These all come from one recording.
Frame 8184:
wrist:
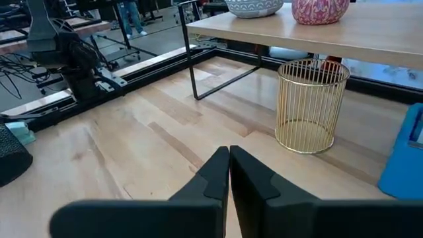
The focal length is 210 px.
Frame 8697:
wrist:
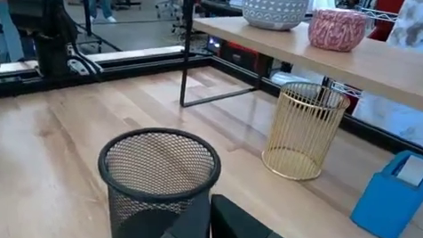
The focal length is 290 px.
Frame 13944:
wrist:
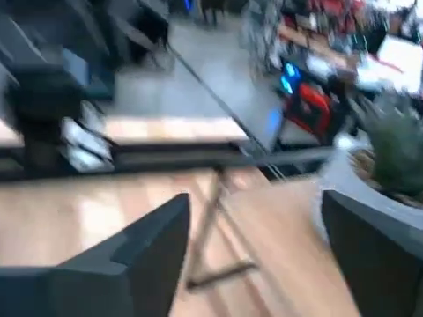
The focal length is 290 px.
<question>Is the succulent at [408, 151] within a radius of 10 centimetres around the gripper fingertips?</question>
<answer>Nope.</answer>
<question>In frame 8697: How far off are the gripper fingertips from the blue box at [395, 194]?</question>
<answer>25.5 centimetres.</answer>
